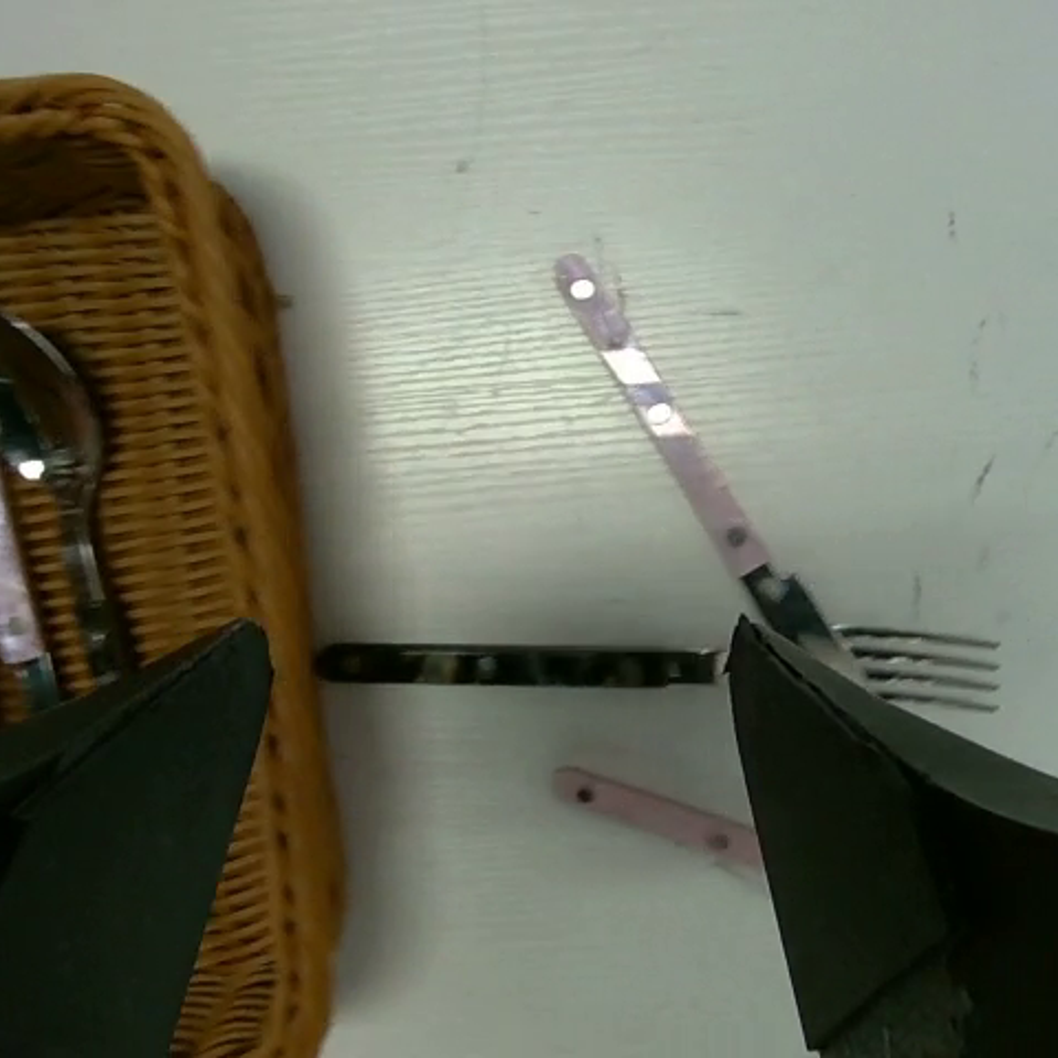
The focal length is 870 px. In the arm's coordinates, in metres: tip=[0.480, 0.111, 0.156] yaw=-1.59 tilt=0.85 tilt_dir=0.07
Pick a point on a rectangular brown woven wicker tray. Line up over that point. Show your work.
Rectangular brown woven wicker tray: at (56, 199)
Going straight down, the gripper lands at: (555, 574)
Error right in the picture ≈ -0.155 m
Error up in the picture ≈ 0.118 m
Picture right, in the arm's axes = (cos(yaw), sin(yaw)) = (cos(-1.59), sin(-1.59)) = (-0.019, -1.000)
Picture up, in the arm's axes = (-sin(yaw), cos(yaw)) = (1.000, -0.019)
Move = error right × picture right + error up × picture up = -0.155 × (-0.019, -1.000) + 0.118 × (1.000, -0.019) = (0.121, 0.153) m
Goal = tip + move = (0.480, 0.111) + (0.121, 0.153) = (0.601, 0.264) m
Length of the move = √(0.121² + 0.153²) = 0.195 m
Lined up before moving (within 0.02 m)? 0.195 ≥ 0.02, so no
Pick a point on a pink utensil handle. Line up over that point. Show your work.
Pink utensil handle: at (633, 805)
Going straight down, the gripper lands at: (555, 574)
Error right in the picture ≈ 0.027 m
Error up in the picture ≈ -0.076 m
Picture right, in the arm's axes = (cos(yaw), sin(yaw)) = (cos(-1.59), sin(-1.59)) = (-0.019, -1.000)
Picture up, in the arm's axes = (-sin(yaw), cos(yaw)) = (1.000, -0.019)
Move = error right × picture right + error up × picture up = 0.027 × (-0.019, -1.000) + (-0.076) × (1.000, -0.019) = (-0.077, -0.026) m
Goal = tip + move = (0.480, 0.111) + (-0.077, -0.026) = (0.403, 0.085) m
Length of the move = √((-0.077)² + (-0.026)²) = 0.081 m
Lined up before moving (within 0.02 m)? 0.081 ≥ 0.02, so no
